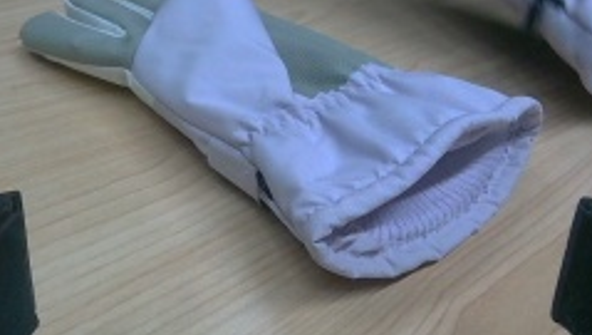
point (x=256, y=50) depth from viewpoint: 21.3 cm
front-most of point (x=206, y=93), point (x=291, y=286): Point (x=291, y=286)
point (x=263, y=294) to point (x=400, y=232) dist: 4.8 cm
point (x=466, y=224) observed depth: 19.1 cm
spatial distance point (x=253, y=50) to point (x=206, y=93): 2.9 cm
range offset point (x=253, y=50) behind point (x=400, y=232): 3.7 cm
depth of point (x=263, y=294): 16.5 cm
